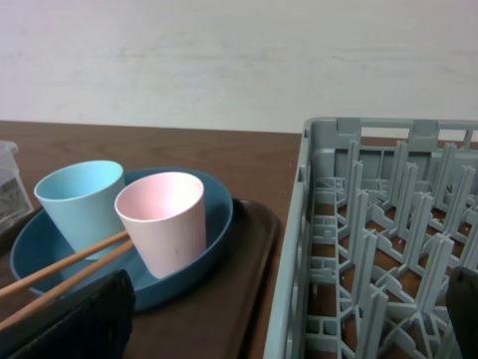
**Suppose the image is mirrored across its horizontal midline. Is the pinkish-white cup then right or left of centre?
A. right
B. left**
B

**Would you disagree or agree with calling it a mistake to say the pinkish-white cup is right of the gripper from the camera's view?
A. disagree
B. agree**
B

